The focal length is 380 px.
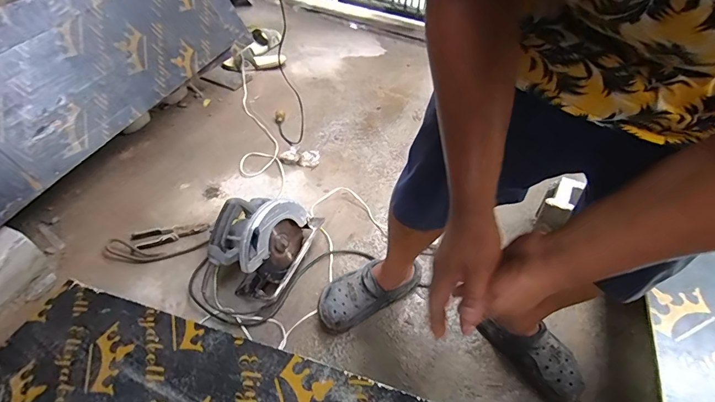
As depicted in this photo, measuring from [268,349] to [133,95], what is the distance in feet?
3.048

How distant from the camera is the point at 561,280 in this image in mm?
375

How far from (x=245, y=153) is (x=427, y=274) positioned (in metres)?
0.765

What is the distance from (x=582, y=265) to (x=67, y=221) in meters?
1.304

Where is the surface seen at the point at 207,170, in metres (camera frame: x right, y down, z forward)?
(-0.511, -0.103, 1.298)

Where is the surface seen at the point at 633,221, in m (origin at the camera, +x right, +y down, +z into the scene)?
(0.240, 0.018, 0.332)

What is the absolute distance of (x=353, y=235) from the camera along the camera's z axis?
1.128 metres

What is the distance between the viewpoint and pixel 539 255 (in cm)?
39.2

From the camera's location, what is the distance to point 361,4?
7.023ft

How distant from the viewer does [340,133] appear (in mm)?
1456

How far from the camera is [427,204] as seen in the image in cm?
62.8

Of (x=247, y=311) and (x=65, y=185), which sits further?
(x=65, y=185)

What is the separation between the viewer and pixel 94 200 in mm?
1166

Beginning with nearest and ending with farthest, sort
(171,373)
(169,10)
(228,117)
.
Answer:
(171,373), (169,10), (228,117)

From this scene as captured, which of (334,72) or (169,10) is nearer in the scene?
(169,10)

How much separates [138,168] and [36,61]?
1.330 feet

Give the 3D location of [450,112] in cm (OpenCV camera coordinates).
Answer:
(9.6, -9.1, 39.4)

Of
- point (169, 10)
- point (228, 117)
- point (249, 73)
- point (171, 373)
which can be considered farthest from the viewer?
point (249, 73)

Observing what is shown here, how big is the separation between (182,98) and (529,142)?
55.55 inches

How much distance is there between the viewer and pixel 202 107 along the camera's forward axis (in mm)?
1532

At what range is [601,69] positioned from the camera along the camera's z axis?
1.432 feet

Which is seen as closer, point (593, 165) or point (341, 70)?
point (593, 165)

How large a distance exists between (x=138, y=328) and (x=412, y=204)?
667 mm
